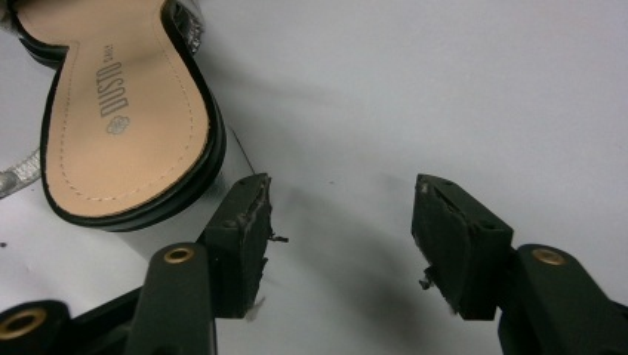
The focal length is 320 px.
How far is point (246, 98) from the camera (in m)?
0.163
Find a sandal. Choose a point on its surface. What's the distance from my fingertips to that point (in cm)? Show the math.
Where the fingertips would meet: pixel (338, 202), depth ≈ 11.2 cm
Sandal: pixel (134, 129), depth ≈ 9.4 cm
Forward = object depth - fingertip depth = 9.4 - 11.2 = -1.8 cm
Right of the fingertips ≈ -6.1 cm
Down from the fingertips ≈ -2.3 cm
Total distance = √(forward² + right² + down²) = √((-1.8)² + (-6.1)² + (-2.3)²) = 6.8 cm
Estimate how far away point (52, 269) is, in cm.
13.3
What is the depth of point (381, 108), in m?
0.155
